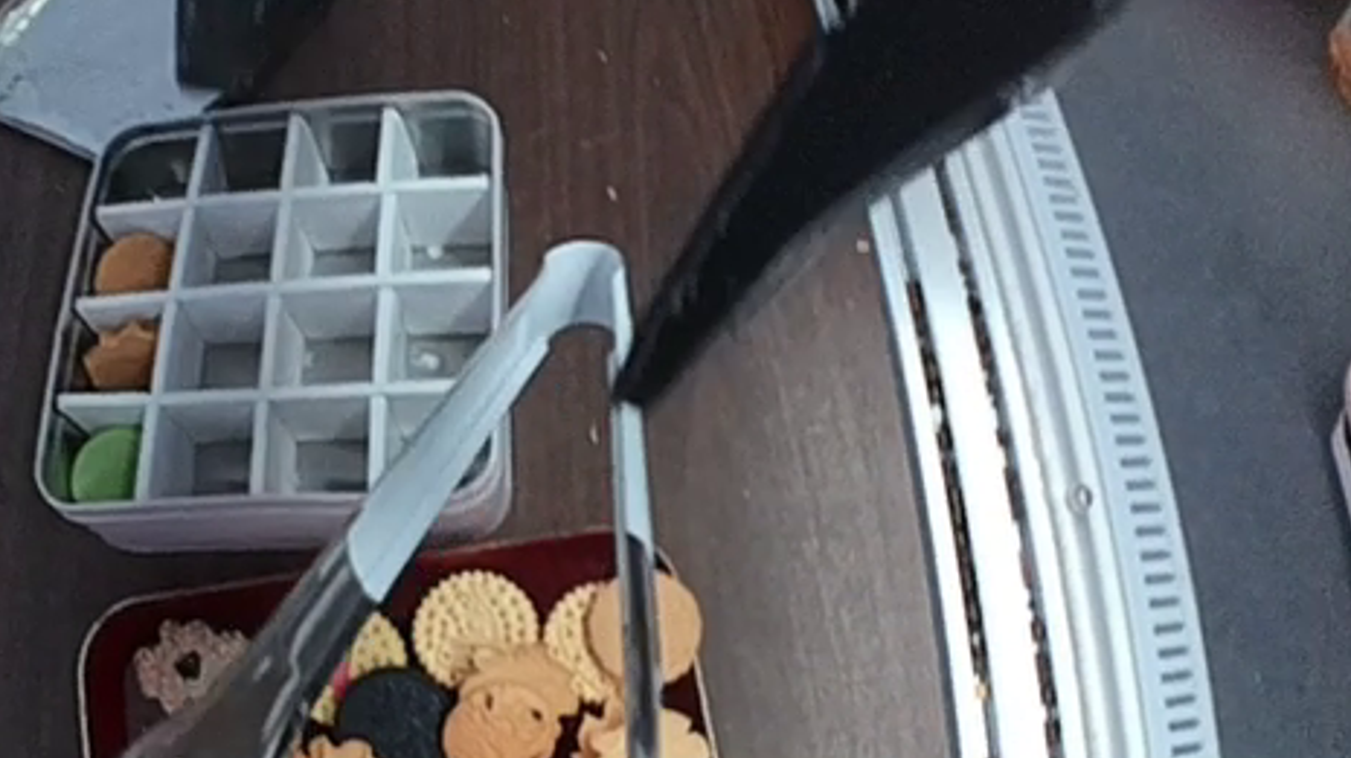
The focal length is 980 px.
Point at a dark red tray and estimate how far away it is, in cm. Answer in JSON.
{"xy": [553, 561], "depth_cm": 37.3}
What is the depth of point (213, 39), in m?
0.127
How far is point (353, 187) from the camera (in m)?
0.379
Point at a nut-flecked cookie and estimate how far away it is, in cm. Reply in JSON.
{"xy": [469, 611], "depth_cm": 36.2}
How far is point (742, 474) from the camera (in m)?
0.402
